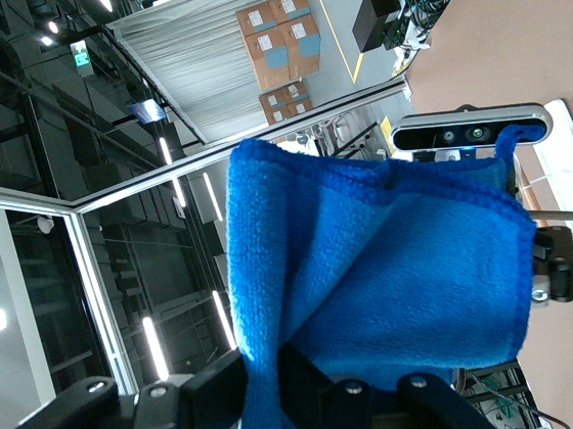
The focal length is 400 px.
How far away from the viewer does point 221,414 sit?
0.11 metres

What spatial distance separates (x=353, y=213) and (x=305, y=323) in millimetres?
45

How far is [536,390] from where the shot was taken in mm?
1157

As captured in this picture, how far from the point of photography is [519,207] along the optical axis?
139mm

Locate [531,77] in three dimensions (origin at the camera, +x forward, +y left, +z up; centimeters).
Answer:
(71.3, -45.1, 25.3)

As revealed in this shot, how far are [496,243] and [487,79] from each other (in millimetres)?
849

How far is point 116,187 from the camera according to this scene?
134.6 cm

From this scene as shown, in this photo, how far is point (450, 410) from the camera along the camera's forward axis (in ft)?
0.31

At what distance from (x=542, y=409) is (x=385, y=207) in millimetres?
1382

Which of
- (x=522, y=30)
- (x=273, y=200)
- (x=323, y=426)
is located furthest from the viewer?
(x=522, y=30)

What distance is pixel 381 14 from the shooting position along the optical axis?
3.360 feet

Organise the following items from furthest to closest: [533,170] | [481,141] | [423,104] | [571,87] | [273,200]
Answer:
[423,104] > [533,170] > [571,87] > [481,141] > [273,200]

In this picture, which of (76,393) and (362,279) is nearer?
(76,393)

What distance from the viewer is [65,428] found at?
91 millimetres

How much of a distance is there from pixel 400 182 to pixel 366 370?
0.07 m

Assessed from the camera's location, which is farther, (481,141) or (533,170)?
(533,170)

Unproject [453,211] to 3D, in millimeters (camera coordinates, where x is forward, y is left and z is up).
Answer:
(142, -61, 1)

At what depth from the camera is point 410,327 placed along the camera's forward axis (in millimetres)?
141

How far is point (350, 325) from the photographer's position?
0.14 metres

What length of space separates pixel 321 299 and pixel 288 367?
0.03 metres

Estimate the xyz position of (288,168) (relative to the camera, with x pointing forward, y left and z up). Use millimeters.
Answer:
(132, -1, 15)

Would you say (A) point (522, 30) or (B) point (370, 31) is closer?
(A) point (522, 30)

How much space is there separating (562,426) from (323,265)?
4.366 feet
